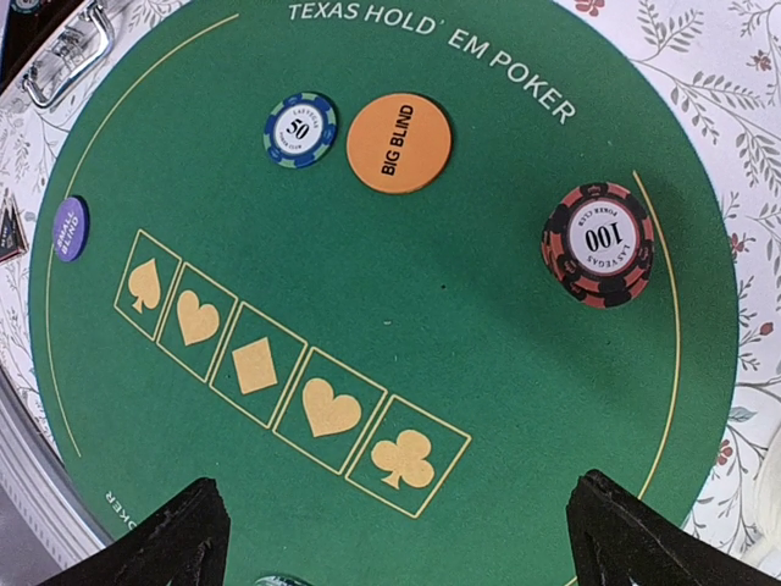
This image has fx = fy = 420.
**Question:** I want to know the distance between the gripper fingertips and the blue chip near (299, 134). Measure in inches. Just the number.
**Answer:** 6.7

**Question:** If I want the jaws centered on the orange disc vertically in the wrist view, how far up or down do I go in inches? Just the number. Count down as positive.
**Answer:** -2.8

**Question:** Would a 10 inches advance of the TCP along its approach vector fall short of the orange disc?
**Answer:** Nope.

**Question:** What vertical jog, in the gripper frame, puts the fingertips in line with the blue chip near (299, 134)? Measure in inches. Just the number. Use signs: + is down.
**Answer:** -2.9

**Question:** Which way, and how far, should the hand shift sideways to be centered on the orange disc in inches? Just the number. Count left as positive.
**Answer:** -0.1

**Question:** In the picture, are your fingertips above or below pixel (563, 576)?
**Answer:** Above.

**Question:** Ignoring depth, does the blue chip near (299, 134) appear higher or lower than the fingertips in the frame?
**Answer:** Higher.

